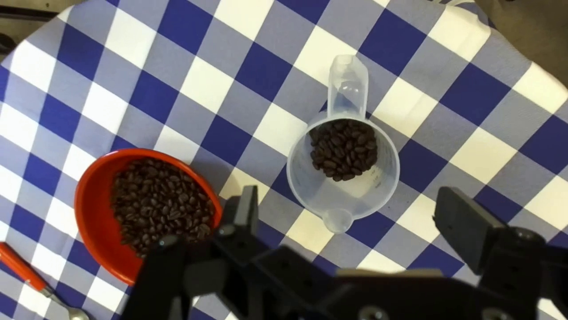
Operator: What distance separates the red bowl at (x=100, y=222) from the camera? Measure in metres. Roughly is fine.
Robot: It's roughly 0.36 m from the lens.
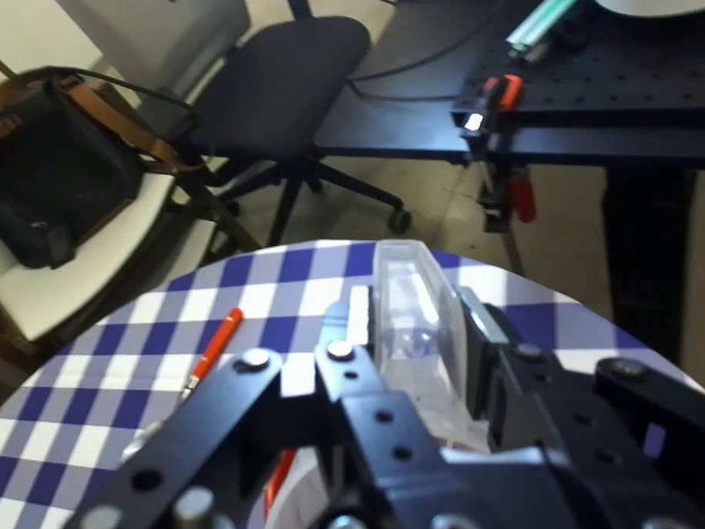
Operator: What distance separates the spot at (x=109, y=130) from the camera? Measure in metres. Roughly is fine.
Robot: It's roughly 1.21 m from the lens.
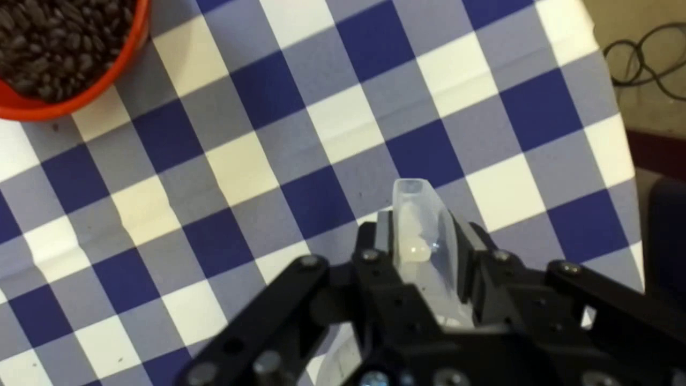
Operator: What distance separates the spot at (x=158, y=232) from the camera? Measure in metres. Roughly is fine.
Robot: It's roughly 0.30 m from the lens.
